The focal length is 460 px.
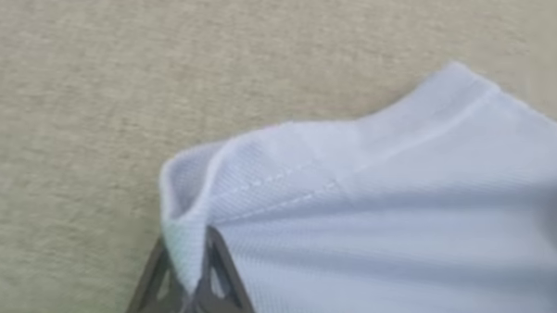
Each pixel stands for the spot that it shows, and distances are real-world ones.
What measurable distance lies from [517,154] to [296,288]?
0.094 meters

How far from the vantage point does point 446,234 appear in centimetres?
14.7

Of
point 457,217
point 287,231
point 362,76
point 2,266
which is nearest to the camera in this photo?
point 2,266

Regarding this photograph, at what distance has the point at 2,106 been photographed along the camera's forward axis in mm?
126

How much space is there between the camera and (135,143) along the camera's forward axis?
5.17 inches

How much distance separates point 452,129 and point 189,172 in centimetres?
9.4

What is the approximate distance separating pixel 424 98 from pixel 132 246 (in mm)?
116

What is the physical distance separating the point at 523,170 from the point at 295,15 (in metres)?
0.096

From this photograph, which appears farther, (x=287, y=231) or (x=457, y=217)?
(x=457, y=217)

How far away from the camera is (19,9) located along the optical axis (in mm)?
151

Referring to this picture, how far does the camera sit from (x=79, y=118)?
0.131 metres

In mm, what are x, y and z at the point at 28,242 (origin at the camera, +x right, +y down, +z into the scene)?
(-64, 21, 105)

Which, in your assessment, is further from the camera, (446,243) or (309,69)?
(309,69)

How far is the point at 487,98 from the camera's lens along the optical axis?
7.17 inches

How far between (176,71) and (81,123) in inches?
1.51

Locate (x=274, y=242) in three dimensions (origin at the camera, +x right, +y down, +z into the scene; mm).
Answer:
(-1, 23, 126)

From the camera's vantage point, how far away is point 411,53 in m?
0.192

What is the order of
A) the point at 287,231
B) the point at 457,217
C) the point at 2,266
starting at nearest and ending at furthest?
the point at 2,266 → the point at 287,231 → the point at 457,217

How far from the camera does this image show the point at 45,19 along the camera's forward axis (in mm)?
152

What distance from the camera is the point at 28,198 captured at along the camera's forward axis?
11.1 centimetres

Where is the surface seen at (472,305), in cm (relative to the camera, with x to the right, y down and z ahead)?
(5.4, 4.2, 13.8)

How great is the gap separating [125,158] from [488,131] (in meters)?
0.123

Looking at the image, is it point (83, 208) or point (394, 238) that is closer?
point (83, 208)
